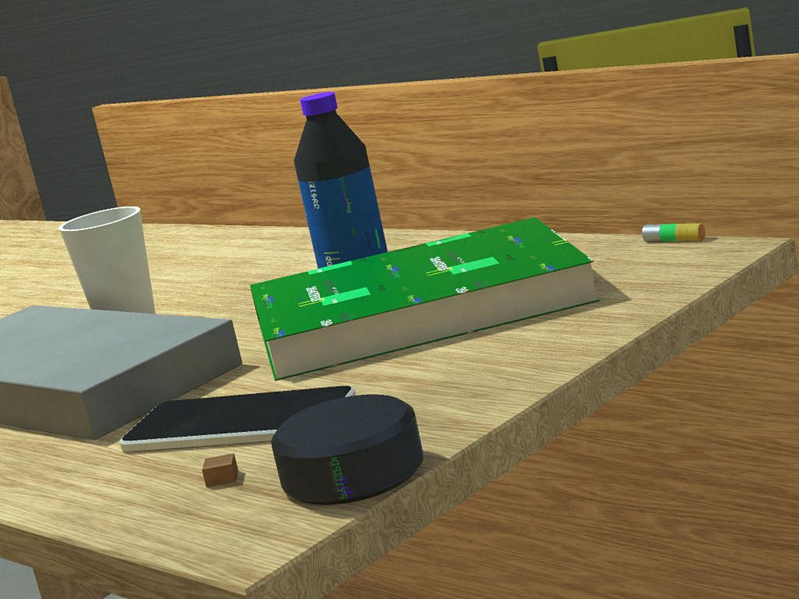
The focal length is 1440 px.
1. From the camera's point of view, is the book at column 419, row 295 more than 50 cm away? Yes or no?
yes
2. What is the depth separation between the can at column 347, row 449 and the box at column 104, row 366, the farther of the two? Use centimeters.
23.5
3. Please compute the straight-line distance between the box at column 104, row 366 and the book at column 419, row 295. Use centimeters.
23.3
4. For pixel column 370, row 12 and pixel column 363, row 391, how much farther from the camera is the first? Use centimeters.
239.8
